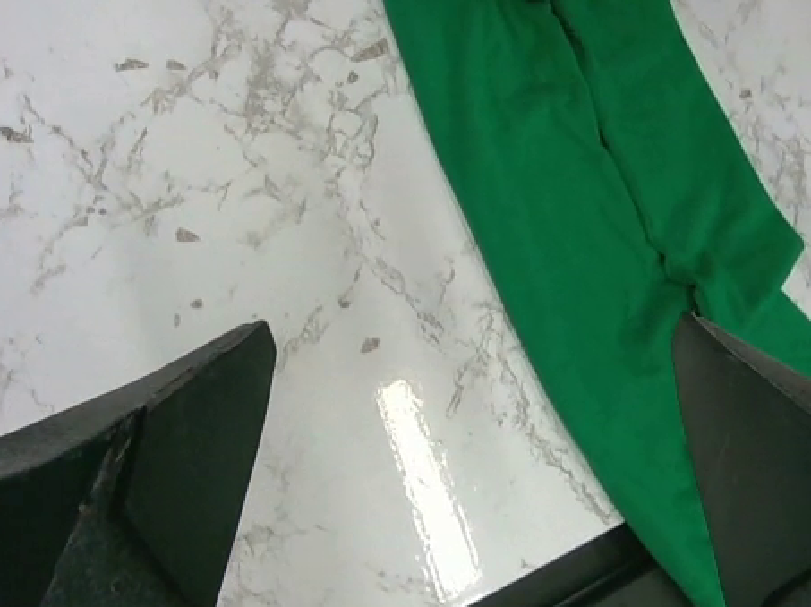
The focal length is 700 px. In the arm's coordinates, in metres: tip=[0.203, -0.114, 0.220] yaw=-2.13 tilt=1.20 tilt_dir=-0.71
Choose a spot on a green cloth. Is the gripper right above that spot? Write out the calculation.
Green cloth: pixel (620, 212)
Where the gripper would land: (308, 408)
Error right in the picture ~ 0.183 m
Error up in the picture ~ 0.125 m
Picture right, in the arm's axes = (cos(yaw), sin(yaw)) = (cos(-2.13), sin(-2.13)) = (-0.531, -0.848)
Picture up, in the arm's axes = (-sin(yaw), cos(yaw)) = (0.848, -0.531)
Move = error right * picture right + error up * picture up = 0.183 * (-0.531, -0.848) + 0.125 * (0.848, -0.531) = (0.009, -0.222) m
Goal = tip + move = (0.203, -0.114) + (0.009, -0.222) = (0.212, -0.336) m
Distance to move = sqrt(0.009**2 + (-0.222)**2) = 0.222 m
Lined up (within 0.02 m)? 0.222 >= 0.02, so no
